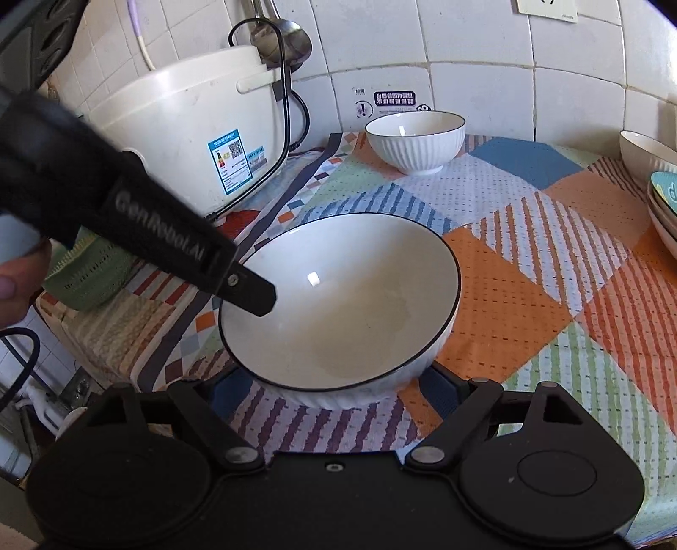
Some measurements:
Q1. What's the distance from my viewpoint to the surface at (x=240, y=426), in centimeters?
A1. 16.9 cm.

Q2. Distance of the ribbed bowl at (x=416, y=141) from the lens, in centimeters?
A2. 28.7 cm.

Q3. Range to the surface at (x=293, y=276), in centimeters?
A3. 17.4 cm.

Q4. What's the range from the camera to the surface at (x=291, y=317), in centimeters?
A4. 16.5 cm.

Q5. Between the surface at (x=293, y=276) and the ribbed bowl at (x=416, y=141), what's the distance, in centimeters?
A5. 21.2 cm.

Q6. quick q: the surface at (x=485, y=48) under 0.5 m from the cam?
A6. Yes.

